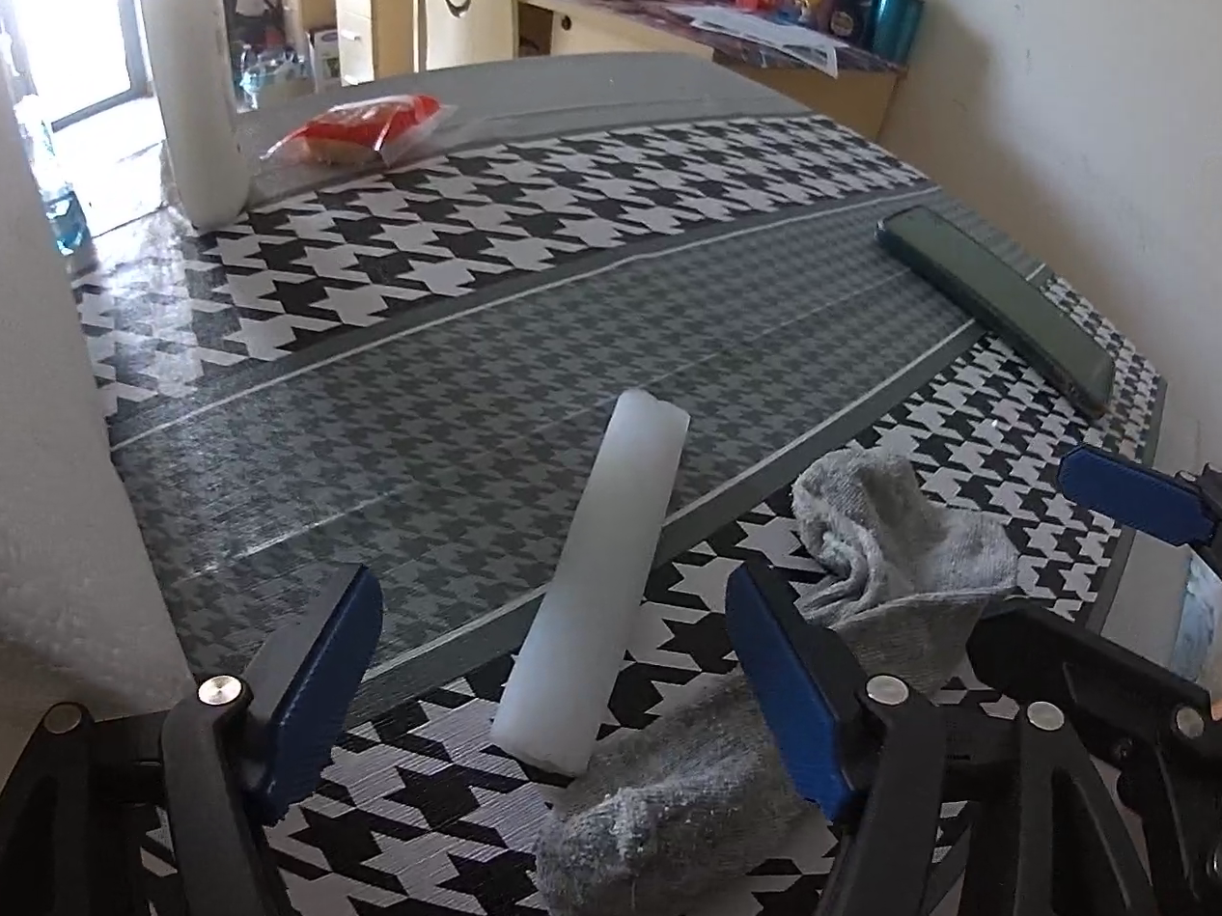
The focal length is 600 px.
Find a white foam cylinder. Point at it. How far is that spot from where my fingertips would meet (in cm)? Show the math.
Where the fingertips would meet: at (550, 569), depth ≈ 13.1 cm
White foam cylinder: at (597, 582), depth ≈ 13.5 cm
Forward = object depth - fingertip depth = 13.5 - 13.1 = 0.4 cm
Right of the fingertips ≈ 1.1 cm
Down from the fingertips ≈ 0.5 cm
Total distance = √(forward² + right² + down²) = √(0.4² + 1.1² + 0.5²) = 1.3 cm
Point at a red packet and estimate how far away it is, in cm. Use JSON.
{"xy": [365, 123], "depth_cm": 27.1}
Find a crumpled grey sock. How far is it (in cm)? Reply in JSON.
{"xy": [741, 765], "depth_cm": 10.1}
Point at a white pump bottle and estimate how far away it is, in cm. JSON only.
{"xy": [191, 60], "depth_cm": 18.0}
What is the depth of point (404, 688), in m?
0.122
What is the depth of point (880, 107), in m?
0.872
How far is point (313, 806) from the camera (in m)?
0.100
